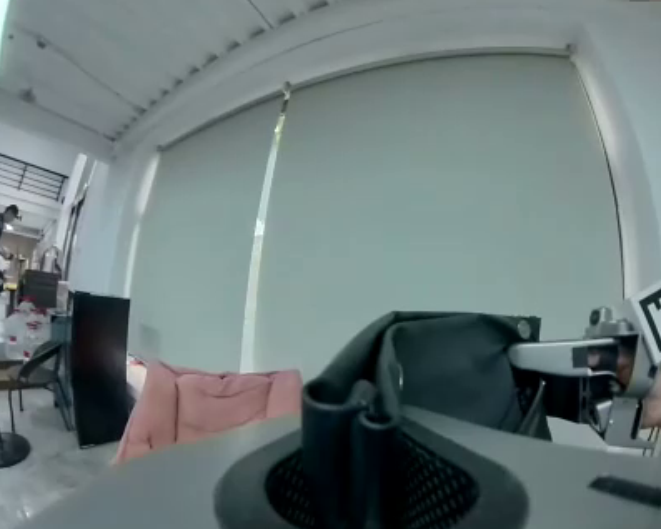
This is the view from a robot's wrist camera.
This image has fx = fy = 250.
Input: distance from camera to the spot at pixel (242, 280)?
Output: 146.2 centimetres
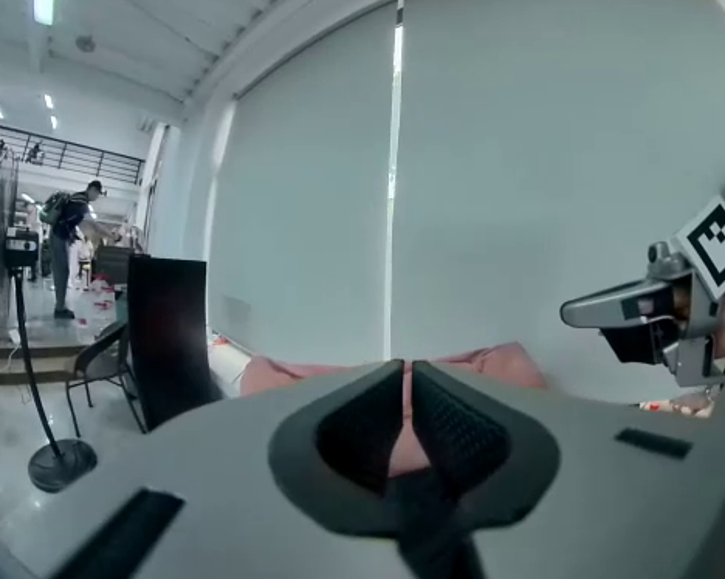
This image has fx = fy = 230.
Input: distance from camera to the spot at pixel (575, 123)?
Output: 42.9 centimetres
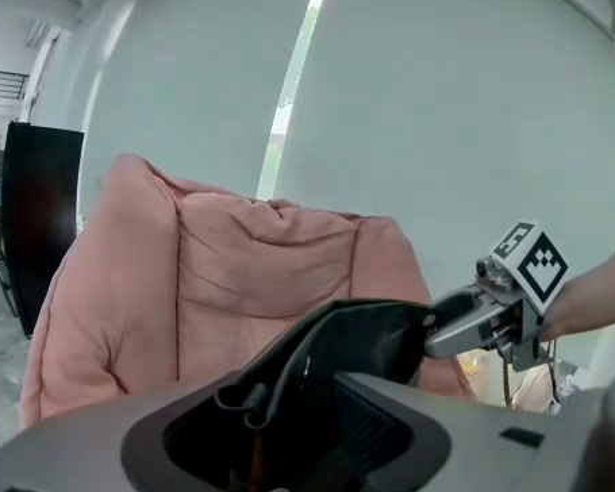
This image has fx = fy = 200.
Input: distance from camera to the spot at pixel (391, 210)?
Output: 67.2 centimetres
